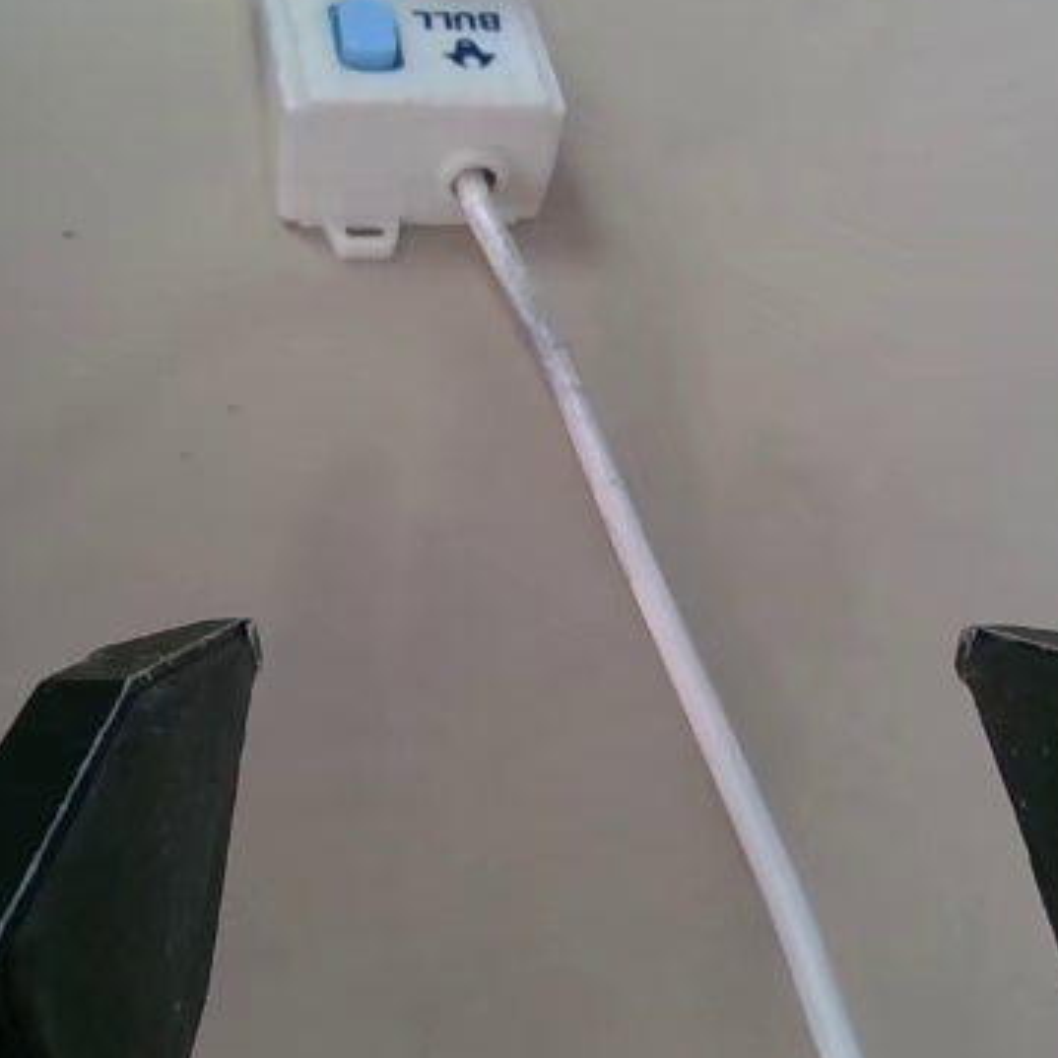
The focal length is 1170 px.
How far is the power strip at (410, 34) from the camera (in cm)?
24.5
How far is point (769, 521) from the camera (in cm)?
23.8
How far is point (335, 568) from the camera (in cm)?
21.4
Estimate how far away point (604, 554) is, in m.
0.225
